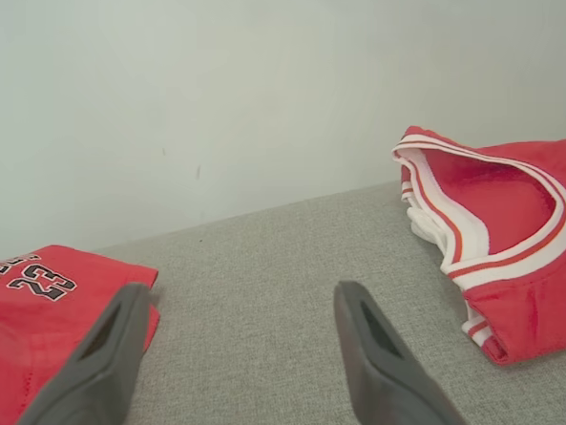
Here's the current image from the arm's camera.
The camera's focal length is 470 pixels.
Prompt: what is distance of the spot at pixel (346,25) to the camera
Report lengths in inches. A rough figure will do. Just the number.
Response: 20

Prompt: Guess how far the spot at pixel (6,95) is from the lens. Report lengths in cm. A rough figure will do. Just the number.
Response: 51

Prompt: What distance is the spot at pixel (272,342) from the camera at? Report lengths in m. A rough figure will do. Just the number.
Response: 0.24

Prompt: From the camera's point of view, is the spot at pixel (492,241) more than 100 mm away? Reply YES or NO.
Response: YES

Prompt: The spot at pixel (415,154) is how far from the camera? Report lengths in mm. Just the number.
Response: 328

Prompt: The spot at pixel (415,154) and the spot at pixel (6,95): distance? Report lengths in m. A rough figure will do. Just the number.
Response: 0.44

